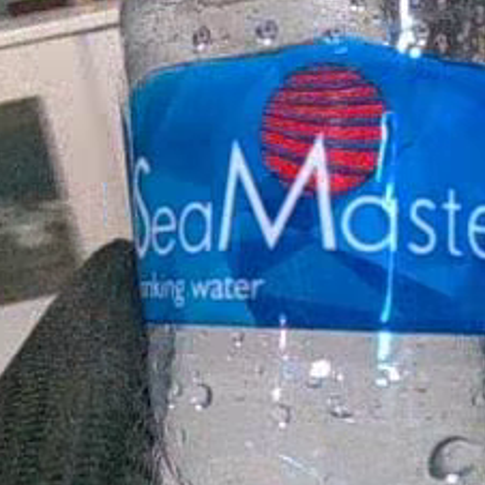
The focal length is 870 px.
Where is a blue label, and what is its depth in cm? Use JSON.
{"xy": [342, 185], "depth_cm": 7.7}
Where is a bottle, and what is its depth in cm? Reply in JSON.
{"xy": [337, 18], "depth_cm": 8.1}
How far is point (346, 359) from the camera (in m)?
0.08
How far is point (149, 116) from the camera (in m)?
0.09
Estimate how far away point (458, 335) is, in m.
0.08
